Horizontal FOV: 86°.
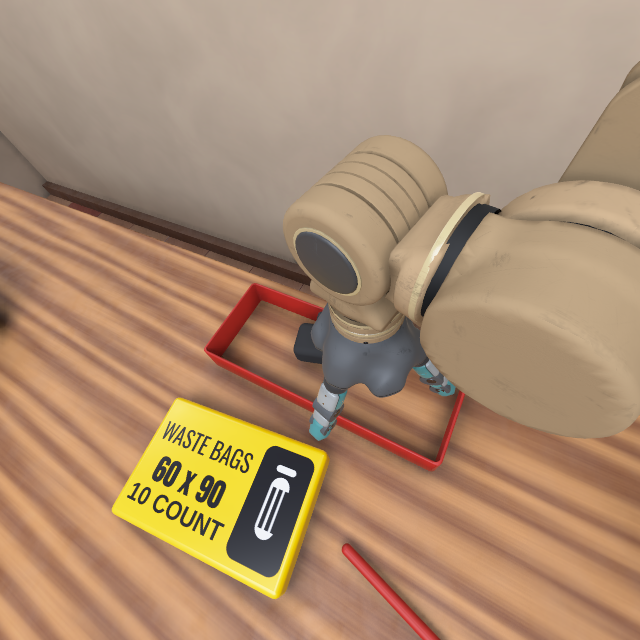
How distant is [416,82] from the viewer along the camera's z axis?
0.803m

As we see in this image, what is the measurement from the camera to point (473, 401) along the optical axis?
594mm

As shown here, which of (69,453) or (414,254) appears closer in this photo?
(414,254)

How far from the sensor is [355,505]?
0.535m

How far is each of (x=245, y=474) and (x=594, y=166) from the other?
54.7 cm

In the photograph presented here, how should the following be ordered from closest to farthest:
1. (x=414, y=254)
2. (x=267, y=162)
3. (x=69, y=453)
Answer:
(x=414, y=254), (x=69, y=453), (x=267, y=162)

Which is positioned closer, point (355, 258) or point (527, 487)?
point (355, 258)

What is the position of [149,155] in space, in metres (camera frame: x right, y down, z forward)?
(-0.792, -0.764, 1.578)

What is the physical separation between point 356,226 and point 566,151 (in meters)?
0.888

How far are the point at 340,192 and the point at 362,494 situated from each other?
513 mm

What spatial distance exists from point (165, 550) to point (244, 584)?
0.140m

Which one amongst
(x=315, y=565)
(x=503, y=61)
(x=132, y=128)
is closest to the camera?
(x=315, y=565)

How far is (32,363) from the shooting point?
76.5cm

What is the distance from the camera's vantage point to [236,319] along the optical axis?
2.334 feet

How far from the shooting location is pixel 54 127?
1791 millimetres

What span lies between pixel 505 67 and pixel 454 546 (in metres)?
0.895

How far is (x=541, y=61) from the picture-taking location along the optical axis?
66.8 centimetres

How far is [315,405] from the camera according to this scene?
1.094 feet

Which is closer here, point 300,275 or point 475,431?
point 475,431

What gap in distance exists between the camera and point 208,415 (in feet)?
1.942

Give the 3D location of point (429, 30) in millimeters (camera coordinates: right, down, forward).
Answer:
(230, -608, 713)

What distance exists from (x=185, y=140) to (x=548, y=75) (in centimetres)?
123.7

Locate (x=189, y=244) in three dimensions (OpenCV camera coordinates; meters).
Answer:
(-0.778, -0.450, 2.025)
